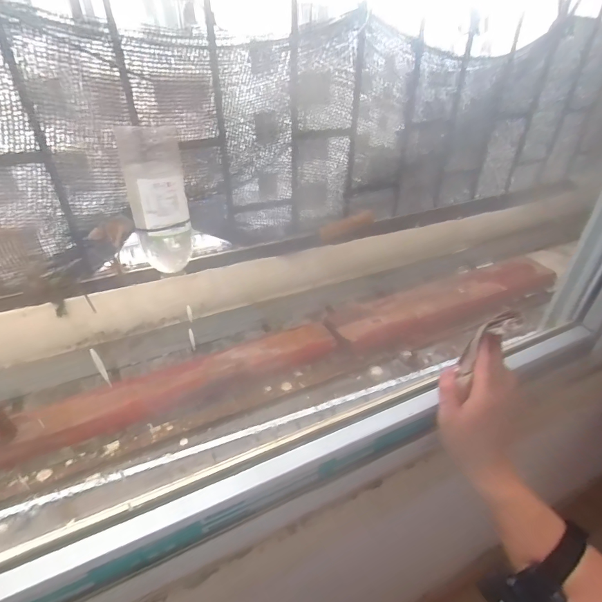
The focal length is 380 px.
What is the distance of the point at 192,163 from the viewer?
2.090 feet

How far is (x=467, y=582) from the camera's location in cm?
121.4

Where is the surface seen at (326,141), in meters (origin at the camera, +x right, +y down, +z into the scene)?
(0.048, -0.295, 0.723)

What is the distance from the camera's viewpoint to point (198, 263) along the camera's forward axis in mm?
697

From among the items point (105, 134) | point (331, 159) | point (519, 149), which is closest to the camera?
point (105, 134)

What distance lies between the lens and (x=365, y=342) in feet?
2.084

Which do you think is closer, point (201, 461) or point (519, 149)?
point (201, 461)

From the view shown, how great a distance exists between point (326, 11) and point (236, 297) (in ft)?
1.521

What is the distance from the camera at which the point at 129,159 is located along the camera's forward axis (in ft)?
1.834

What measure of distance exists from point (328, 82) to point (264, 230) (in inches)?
10.85

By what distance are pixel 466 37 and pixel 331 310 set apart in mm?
555

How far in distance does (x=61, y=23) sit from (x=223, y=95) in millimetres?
208

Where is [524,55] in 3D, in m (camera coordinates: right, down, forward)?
(0.446, -0.489, 0.769)

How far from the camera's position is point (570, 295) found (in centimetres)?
59.3

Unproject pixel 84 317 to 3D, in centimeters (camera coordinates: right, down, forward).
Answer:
(-32.5, 2.6, 58.6)

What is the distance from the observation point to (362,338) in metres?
0.637

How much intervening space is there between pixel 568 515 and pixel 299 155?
196.7 centimetres

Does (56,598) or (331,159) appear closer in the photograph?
(56,598)

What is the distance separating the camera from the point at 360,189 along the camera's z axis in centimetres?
83.8

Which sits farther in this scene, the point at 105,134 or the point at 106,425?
the point at 105,134

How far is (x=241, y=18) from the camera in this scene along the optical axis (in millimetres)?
560

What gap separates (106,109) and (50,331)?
325 millimetres

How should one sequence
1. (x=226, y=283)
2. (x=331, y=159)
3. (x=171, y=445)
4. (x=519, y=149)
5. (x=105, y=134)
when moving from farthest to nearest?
1. (x=519, y=149)
2. (x=331, y=159)
3. (x=226, y=283)
4. (x=105, y=134)
5. (x=171, y=445)
